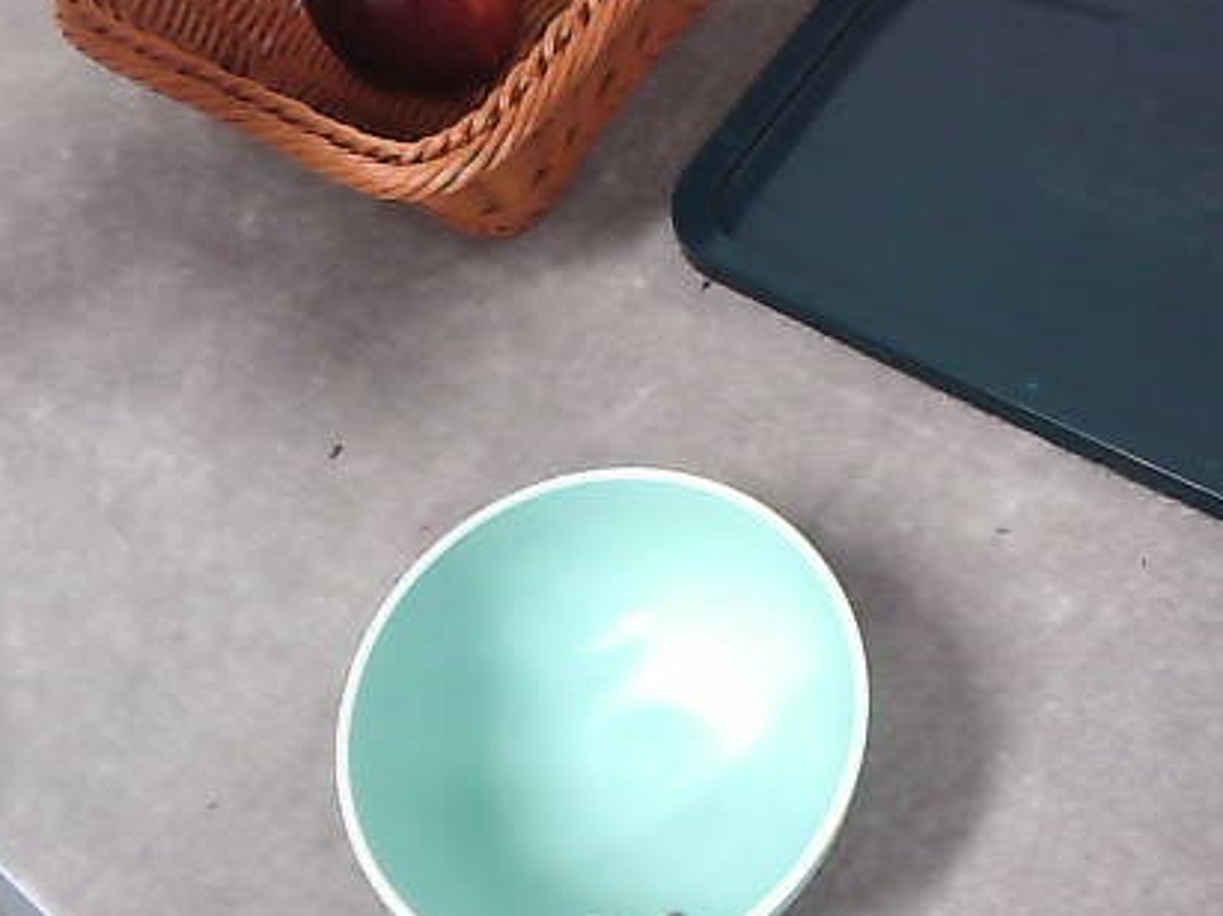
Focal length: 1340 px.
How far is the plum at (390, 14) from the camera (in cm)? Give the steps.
Physical size ~ 6.3 cm
Endpoints: (310, 14), (519, 14)
Size in pixels = 519 - 310 = 209 px
Distance from the camera = focal length * physical size / size in pixels = 1340 * 6.3 / 209 = 40.4 cm
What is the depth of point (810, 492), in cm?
36.1
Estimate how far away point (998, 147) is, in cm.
38.5
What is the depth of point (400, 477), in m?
0.40
